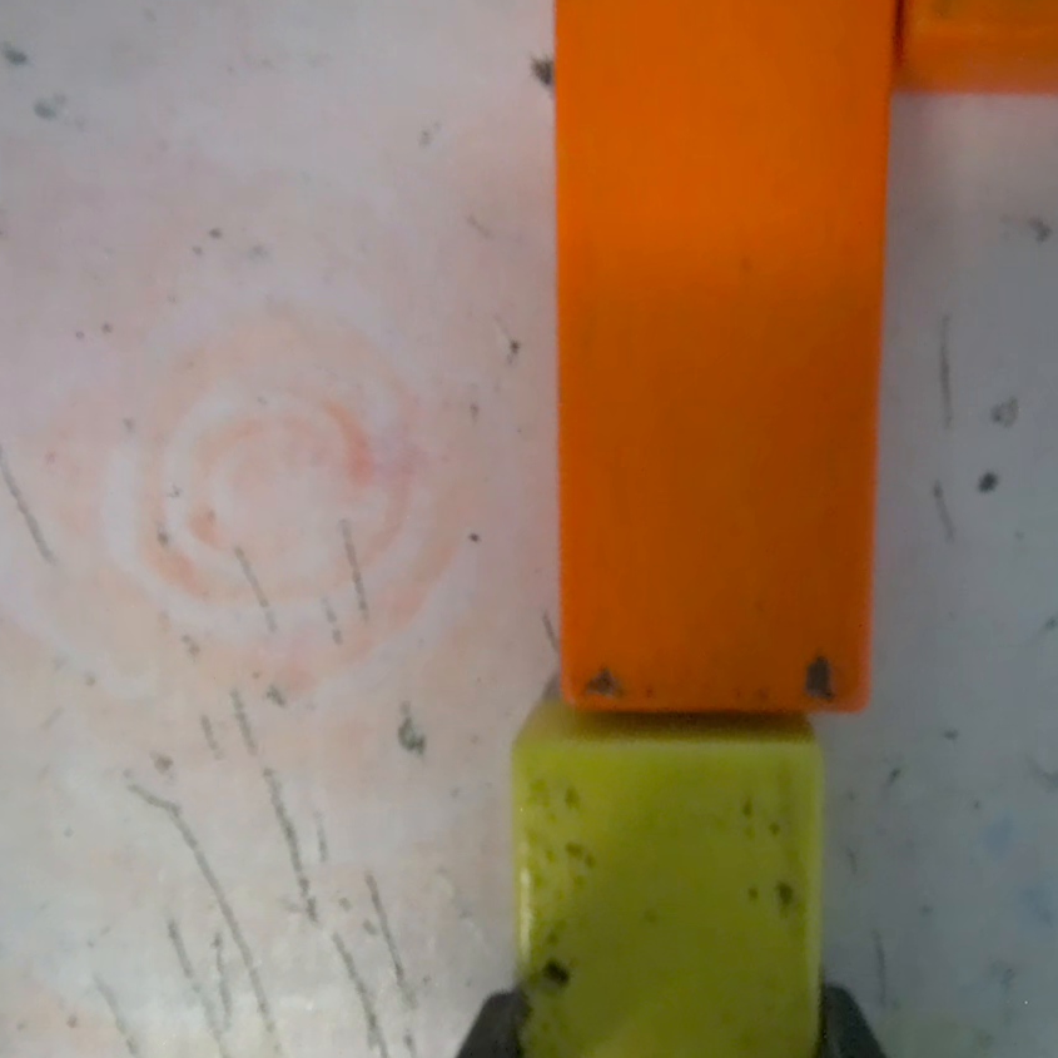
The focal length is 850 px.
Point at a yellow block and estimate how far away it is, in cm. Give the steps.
Location: (666, 811)
Endpoints: (522, 984), (818, 984)
Span in the image = 818 - 522 = 296 px
Physical span ≈ 2.7 cm
Distance from the camera = focal length · physical span / span in the image = 850 · 2.7 / 296 = 7.8 cm
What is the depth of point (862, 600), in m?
0.075
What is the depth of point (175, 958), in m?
0.099
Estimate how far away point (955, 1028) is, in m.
0.096
